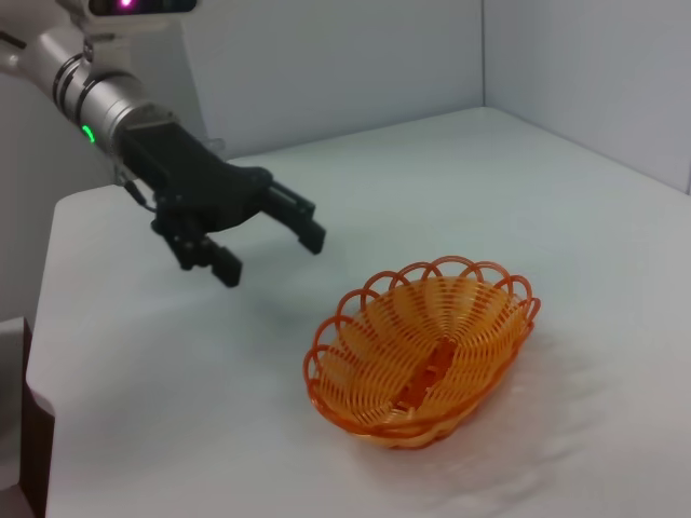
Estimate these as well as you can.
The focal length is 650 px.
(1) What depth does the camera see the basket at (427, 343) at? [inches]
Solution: 18.3 in.
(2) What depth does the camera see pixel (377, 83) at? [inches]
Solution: 35.4 in.
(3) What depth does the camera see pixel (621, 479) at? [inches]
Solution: 13.6 in.
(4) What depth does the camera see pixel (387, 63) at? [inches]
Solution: 35.0 in.
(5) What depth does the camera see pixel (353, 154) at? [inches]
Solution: 33.2 in.
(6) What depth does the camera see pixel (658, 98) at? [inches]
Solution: 24.7 in.
